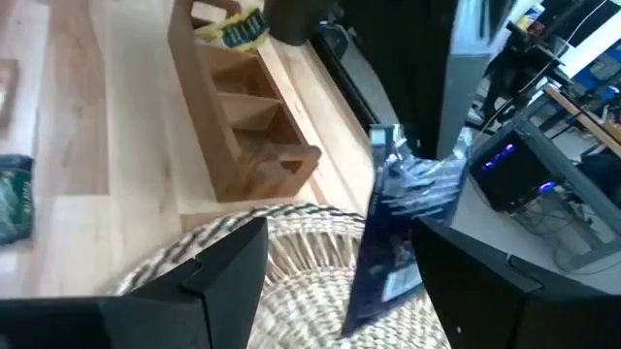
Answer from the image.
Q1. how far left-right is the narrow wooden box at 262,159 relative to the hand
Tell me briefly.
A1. Probably 5.2 centimetres to the left.

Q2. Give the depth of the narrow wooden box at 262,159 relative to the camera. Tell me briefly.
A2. The depth is 24.0 centimetres.

